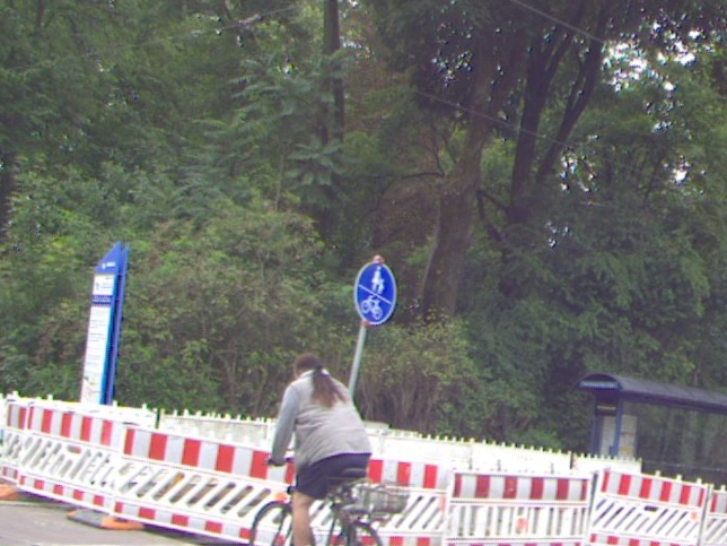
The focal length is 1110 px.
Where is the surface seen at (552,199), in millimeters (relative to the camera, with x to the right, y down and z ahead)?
(4448, -1688, 26264)

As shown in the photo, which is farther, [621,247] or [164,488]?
[621,247]

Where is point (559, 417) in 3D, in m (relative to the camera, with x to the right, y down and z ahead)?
(4.28, 3.01, 24.06)

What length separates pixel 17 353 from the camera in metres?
17.4

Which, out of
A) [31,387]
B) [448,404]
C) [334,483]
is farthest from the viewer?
[448,404]

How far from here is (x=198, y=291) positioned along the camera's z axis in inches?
710

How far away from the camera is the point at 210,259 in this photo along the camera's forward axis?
19.1 meters

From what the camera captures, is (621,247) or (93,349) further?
(621,247)

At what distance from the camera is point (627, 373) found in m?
23.4

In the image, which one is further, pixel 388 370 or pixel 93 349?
pixel 388 370

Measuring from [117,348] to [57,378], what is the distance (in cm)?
176

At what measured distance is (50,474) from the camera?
1280 cm

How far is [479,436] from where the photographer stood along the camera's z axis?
2078 cm

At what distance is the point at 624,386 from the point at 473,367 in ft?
9.63

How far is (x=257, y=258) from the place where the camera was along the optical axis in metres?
22.3

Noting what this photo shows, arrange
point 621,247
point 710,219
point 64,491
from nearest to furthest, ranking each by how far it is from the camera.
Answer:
point 64,491
point 621,247
point 710,219

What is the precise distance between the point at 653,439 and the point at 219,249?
1176cm

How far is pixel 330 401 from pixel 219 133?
14.4 m

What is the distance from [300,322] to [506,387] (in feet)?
13.9

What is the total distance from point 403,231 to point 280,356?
2400cm

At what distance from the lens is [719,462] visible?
2585 centimetres

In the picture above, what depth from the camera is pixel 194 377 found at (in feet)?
57.0

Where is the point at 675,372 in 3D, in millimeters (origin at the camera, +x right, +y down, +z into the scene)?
(7076, 2113, 24627)
